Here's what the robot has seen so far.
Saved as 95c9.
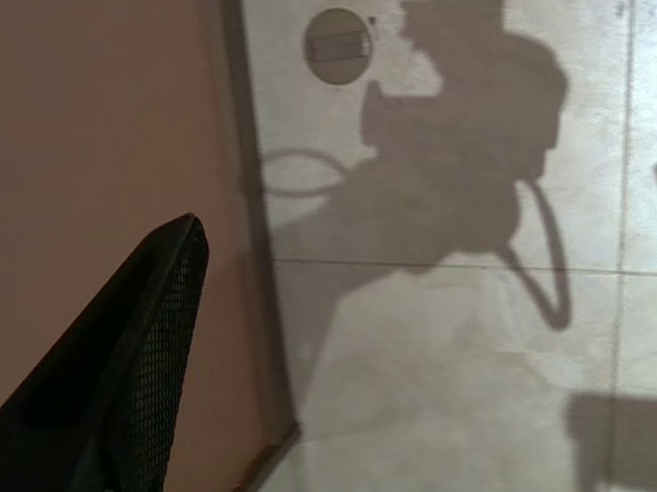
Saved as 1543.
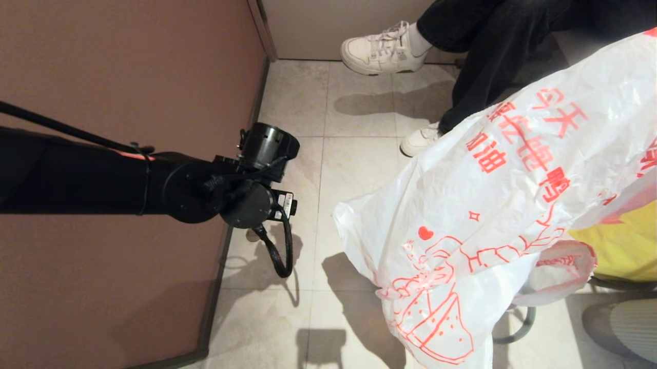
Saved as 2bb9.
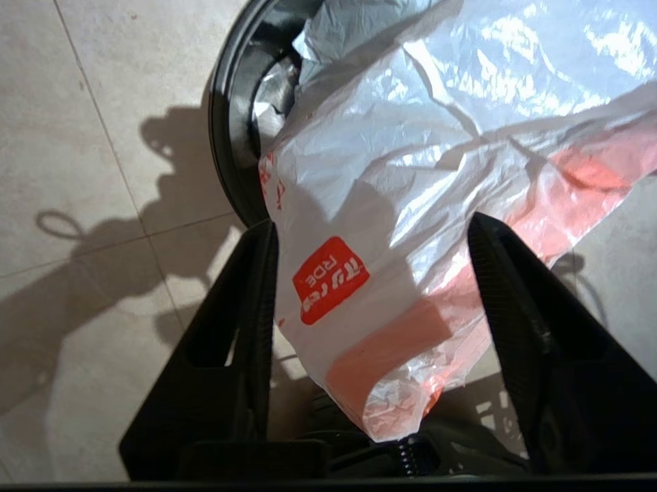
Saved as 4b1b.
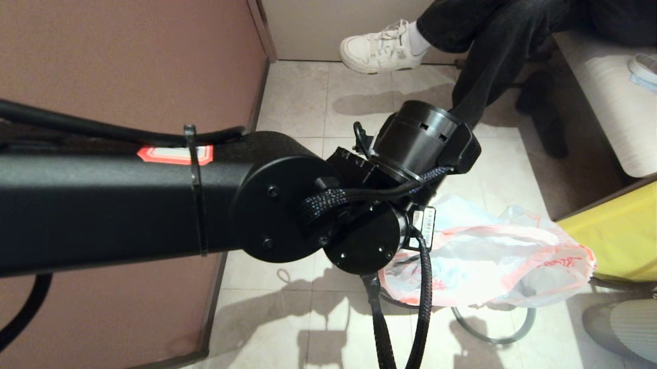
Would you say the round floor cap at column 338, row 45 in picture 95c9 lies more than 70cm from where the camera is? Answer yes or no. No
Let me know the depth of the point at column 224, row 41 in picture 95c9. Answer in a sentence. The z-distance from the camera to the point at column 224, row 41 in picture 95c9 is 52.9cm.
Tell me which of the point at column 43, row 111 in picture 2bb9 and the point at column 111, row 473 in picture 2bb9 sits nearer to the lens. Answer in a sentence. Between the point at column 43, row 111 in picture 2bb9 and the point at column 111, row 473 in picture 2bb9, the one that comes first in depth is the point at column 43, row 111 in picture 2bb9.
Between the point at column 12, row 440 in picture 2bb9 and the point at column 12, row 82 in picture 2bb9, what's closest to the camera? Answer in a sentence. Between the point at column 12, row 440 in picture 2bb9 and the point at column 12, row 82 in picture 2bb9, the one more in the foreground is the point at column 12, row 82 in picture 2bb9.
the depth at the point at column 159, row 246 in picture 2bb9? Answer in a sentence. From where the picture was taken, the point at column 159, row 246 in picture 2bb9 is about 59.3cm away.
